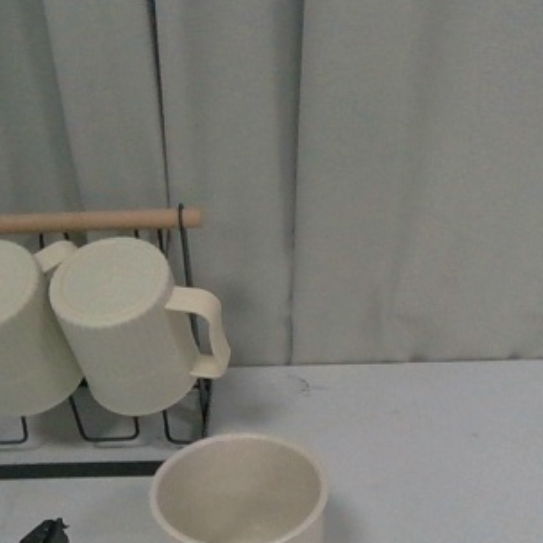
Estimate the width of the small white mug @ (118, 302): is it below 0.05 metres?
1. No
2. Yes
1.
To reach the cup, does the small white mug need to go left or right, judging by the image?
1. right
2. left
1.
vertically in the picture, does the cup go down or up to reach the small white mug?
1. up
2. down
1.
